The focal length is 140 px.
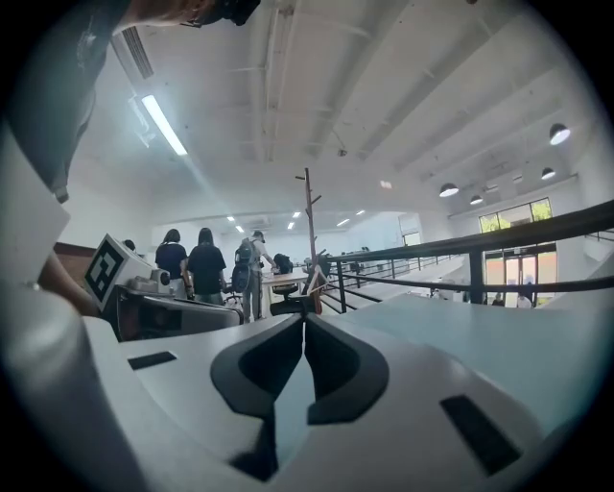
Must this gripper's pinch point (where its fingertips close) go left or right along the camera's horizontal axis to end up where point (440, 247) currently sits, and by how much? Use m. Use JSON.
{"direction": "right", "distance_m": 0.722}

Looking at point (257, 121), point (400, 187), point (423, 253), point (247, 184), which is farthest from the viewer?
point (400, 187)

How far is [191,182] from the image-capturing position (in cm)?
301.7

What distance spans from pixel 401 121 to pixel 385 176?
195.3 centimetres

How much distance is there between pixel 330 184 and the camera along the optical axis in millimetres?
3946

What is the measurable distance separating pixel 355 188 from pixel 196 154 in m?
4.295

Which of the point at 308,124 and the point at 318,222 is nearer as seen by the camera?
the point at 308,124

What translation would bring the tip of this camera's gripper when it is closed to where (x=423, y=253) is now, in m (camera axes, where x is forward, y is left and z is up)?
(0.624, -0.705, -0.013)

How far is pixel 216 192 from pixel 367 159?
171.32 inches

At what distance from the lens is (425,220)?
4263 mm

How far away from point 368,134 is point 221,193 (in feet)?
13.100

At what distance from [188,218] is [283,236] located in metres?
2.885

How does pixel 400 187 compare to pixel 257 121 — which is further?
pixel 400 187

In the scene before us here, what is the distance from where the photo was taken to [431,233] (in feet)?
13.773

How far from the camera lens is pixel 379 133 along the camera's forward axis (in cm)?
293.1

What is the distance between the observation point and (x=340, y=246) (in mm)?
5016

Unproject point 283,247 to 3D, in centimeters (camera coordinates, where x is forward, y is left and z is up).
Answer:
(487.1, 78.9, -17.9)

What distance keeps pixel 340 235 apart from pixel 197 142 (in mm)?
4829

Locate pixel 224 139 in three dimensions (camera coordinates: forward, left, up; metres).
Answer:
(2.423, 1.730, 2.140)

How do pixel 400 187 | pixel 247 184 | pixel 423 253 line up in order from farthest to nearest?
1. pixel 400 187
2. pixel 247 184
3. pixel 423 253

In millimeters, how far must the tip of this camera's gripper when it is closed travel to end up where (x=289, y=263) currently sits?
3530

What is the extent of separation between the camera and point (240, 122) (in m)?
2.136

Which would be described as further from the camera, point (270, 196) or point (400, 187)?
point (400, 187)

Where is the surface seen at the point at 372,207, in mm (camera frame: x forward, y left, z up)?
(4278, -2077, 1105)

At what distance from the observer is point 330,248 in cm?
498.5

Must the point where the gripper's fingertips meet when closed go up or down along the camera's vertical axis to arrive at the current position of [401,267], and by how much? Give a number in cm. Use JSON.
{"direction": "down", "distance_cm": 75.6}

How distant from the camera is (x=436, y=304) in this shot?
0.506 meters
